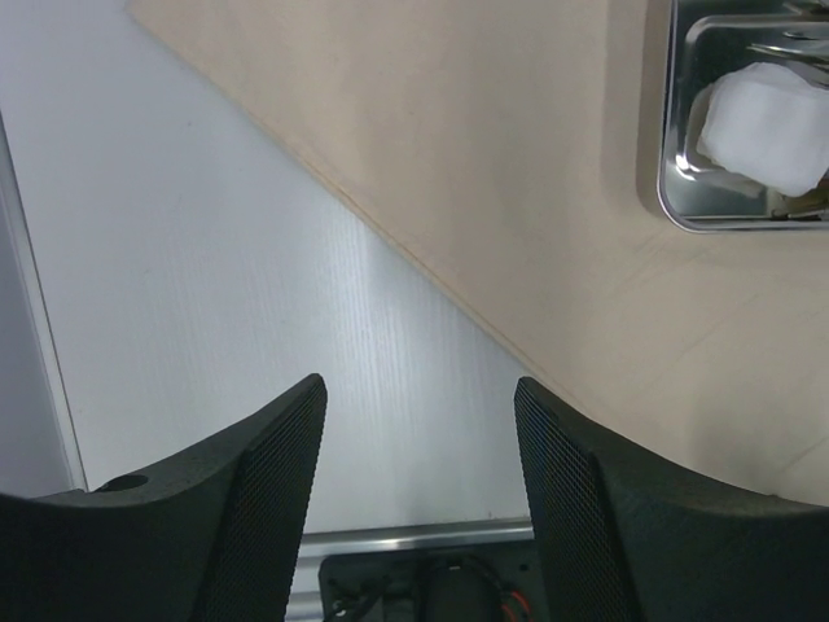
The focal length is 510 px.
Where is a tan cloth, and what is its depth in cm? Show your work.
Pixel: (473, 126)
Opposite edges: (445, 290), (664, 46)
Size in the image = √((664 - 445)² + (290 - 46)²) = 328 px
True size ≈ 19.9 cm
Depth = focal length · true size / size in the image = 510 · 19.9 / 328 = 30.9 cm
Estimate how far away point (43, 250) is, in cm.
32.6
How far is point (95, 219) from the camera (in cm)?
32.2
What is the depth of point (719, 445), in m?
0.357
